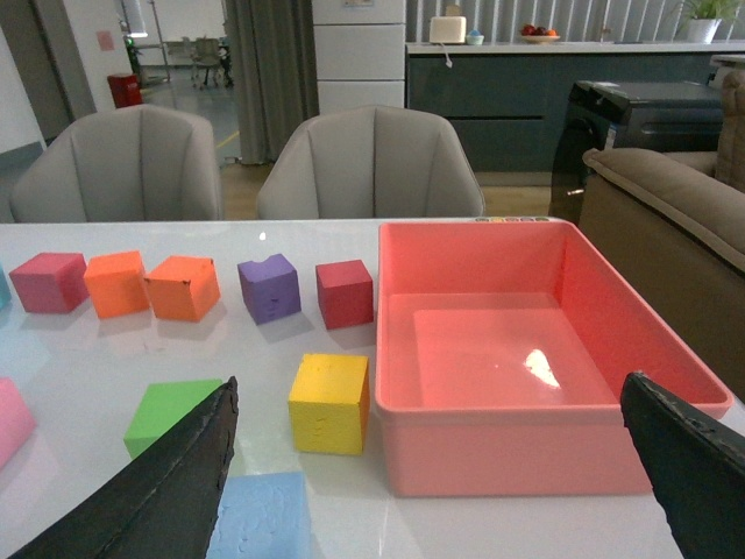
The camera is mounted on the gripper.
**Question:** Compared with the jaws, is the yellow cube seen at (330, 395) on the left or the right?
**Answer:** Left.

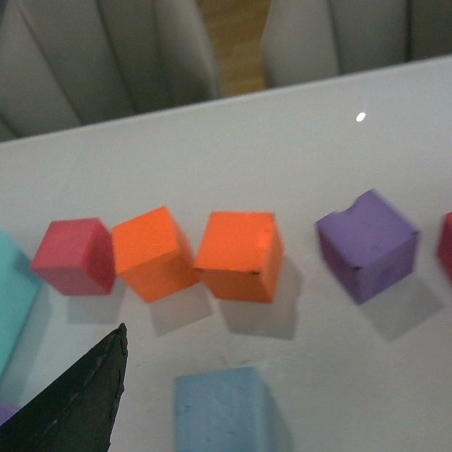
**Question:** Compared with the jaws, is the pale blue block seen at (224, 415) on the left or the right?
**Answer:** Left.

